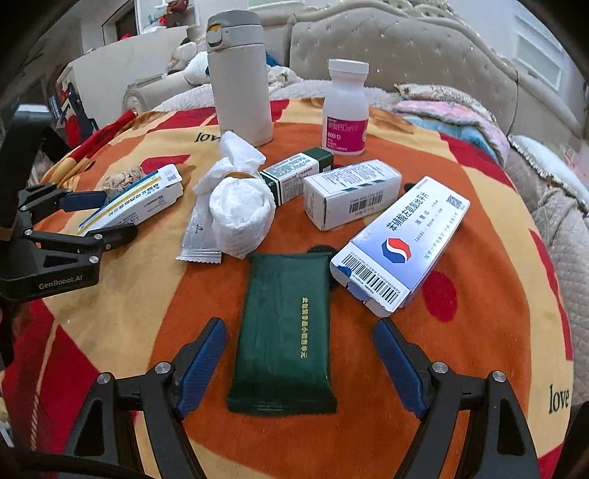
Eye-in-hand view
Prompt: Is the sign of range_to(the green pouch @ 281,376) minus range_to(the white bottle @ 346,104) positive or negative?
Response: negative

Prompt: Zoomed in at the top of this image and scrolling down, which of the white bottle @ 346,104 or the green pouch @ 281,376 comes into view first?
Response: the white bottle

Prompt: If the image were displayed upside down on a monitor, which of the white bottle @ 346,104 or the green pouch @ 281,376 would a viewer see further up the screen?
Response: the green pouch

